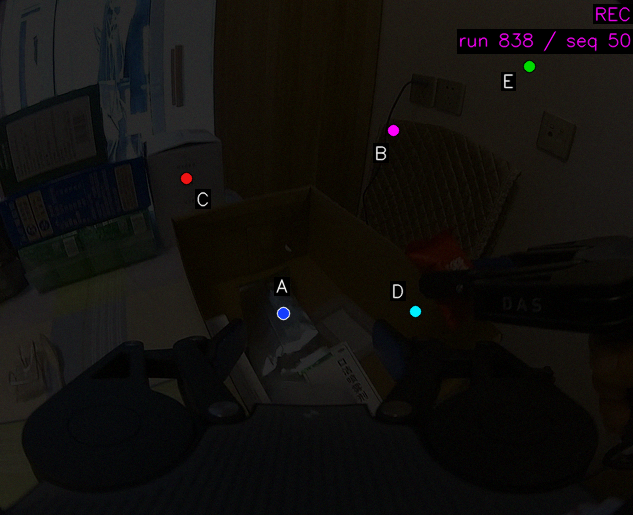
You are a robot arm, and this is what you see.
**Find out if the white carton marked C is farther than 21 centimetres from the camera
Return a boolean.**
true

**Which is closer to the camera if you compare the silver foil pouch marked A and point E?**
the silver foil pouch marked A

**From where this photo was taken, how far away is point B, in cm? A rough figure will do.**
74 centimetres

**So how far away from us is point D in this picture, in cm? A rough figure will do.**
31 centimetres

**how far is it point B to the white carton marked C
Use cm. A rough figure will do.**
56 centimetres

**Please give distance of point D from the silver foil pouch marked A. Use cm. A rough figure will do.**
15 centimetres

